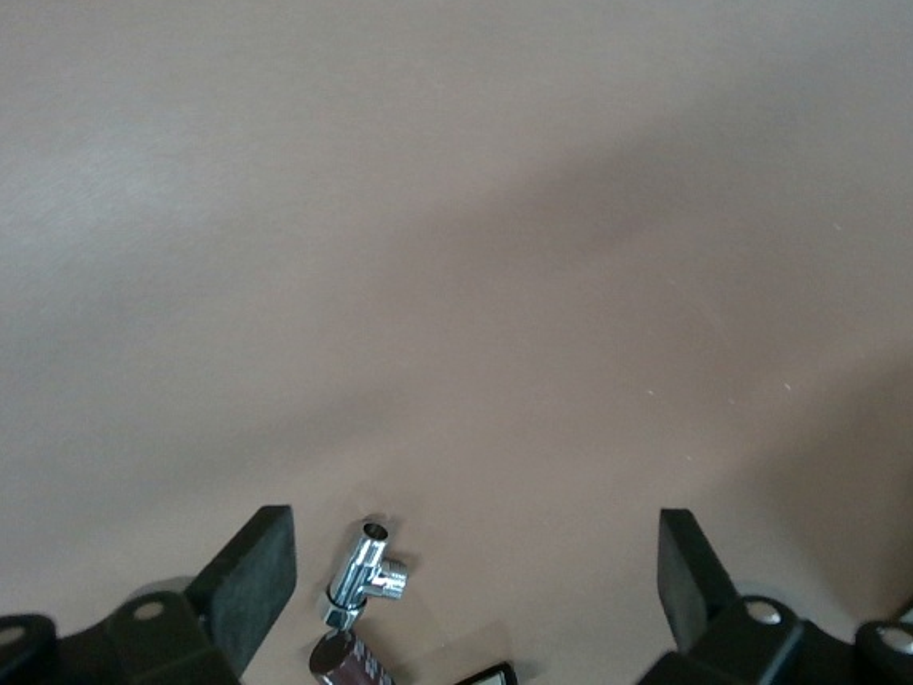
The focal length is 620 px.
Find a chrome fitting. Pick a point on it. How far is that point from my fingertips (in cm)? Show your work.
Where the fingertips would meet: at (477, 542), depth ~ 16.4 cm
Chrome fitting: at (367, 570), depth ~ 33.5 cm
Ahead = object depth - fingertip depth = 33.5 - 16.4 = 17.1 cm
Right of the fingertips ~ -7.0 cm
Down from the fingertips ~ 8.0 cm
Distance = sqrt(ahead**2 + right**2 + down**2) = sqrt(17.1**2 + (-7.0)**2 + 8.0**2) = 20.1 cm
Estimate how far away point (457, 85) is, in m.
0.281
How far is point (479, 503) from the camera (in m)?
0.356
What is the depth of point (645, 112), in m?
0.300
